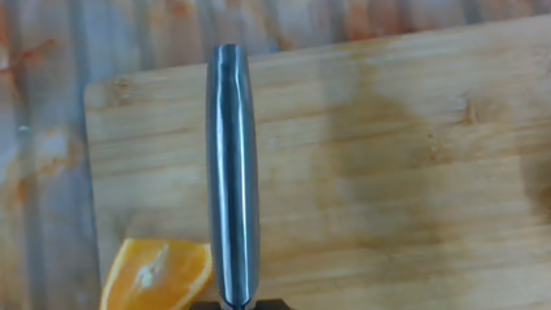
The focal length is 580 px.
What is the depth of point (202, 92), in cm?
34.3
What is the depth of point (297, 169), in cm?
33.4
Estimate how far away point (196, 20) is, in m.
0.364
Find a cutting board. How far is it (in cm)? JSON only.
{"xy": [438, 231], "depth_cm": 32.6}
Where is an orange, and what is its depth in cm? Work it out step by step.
Position in the image: (162, 269)
Edges: (104, 288), (200, 292)
Span in the image = sqrt((200 - 104)^2 + (292 - 288)^2) = 96 px
Real span ≈ 5.1 cm
Depth = focal length * real span / span in the image = 580 * 5.1 / 96 = 30.8 cm
